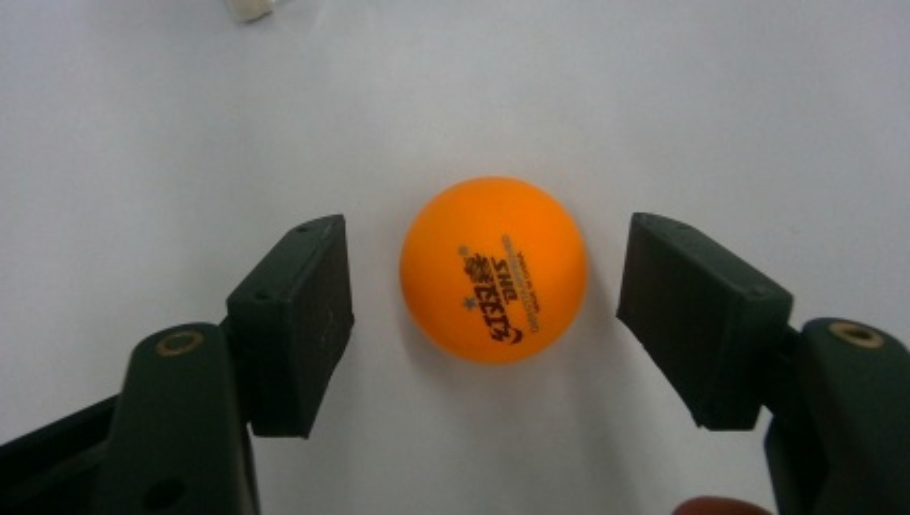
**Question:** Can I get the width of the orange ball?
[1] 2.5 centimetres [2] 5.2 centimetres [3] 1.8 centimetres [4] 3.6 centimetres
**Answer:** [4] 3.6 centimetres

